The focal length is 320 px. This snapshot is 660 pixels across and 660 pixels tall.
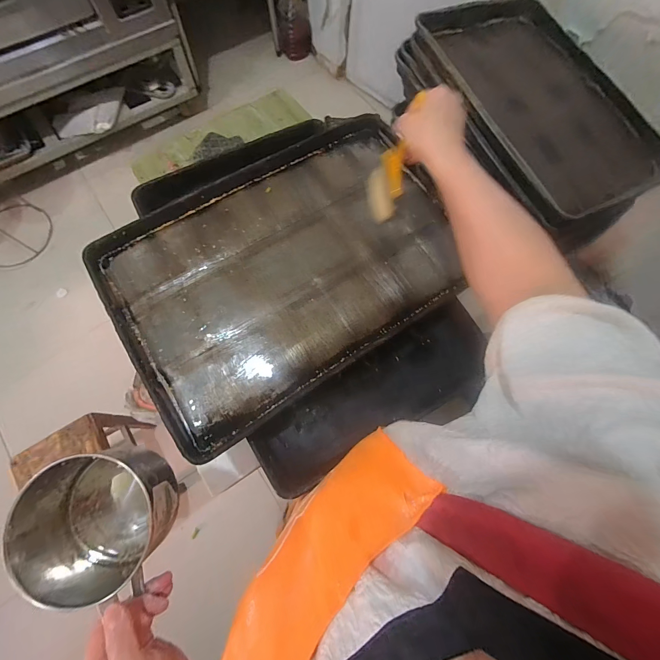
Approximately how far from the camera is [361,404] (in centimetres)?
51.9

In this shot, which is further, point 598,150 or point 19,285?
point 19,285

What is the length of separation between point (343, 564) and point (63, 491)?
348 millimetres

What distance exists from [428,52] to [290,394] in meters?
0.767

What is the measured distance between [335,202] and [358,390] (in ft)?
1.073

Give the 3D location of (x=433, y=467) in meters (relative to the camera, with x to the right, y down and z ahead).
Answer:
(0.091, 0.121, 0.280)

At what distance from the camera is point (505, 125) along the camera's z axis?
666 millimetres

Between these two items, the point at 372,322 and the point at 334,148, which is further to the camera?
the point at 334,148

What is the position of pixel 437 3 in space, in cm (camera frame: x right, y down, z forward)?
(38.4, -117.2, 114.0)

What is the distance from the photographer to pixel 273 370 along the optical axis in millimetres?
466

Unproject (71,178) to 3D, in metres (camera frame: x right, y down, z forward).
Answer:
(-1.233, -0.725, 1.518)

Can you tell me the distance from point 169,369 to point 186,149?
921 millimetres

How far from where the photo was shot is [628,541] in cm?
15.4

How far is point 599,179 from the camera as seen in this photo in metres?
0.633

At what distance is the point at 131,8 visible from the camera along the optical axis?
3.746 feet

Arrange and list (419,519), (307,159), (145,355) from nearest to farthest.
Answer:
(419,519) → (145,355) → (307,159)

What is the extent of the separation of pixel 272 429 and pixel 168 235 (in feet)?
1.167

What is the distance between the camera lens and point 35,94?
4.216 ft

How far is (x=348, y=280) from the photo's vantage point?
1.692ft

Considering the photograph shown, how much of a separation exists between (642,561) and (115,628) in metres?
0.400

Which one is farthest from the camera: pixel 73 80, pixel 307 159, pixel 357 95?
pixel 357 95

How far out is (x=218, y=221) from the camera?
0.529 metres

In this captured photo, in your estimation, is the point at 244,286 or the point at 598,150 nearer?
the point at 244,286
